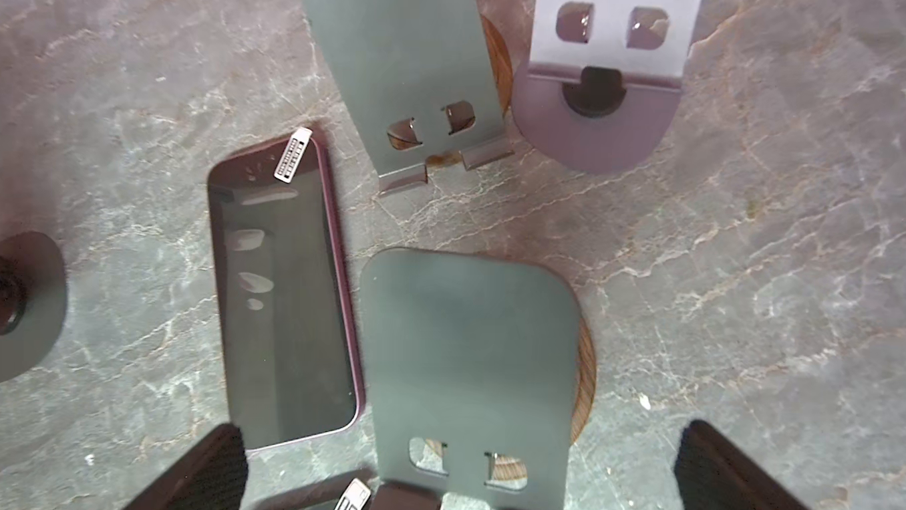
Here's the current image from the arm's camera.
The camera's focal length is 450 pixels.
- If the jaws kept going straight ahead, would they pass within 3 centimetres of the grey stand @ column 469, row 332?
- yep
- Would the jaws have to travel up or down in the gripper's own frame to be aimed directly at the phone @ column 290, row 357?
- down
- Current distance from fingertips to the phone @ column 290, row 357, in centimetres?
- 16.2 centimetres
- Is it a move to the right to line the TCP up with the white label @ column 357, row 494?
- nope
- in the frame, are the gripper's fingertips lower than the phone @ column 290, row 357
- yep
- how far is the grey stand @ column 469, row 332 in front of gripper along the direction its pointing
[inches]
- 1.7 inches
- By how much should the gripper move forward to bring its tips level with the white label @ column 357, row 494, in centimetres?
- 6.7 centimetres
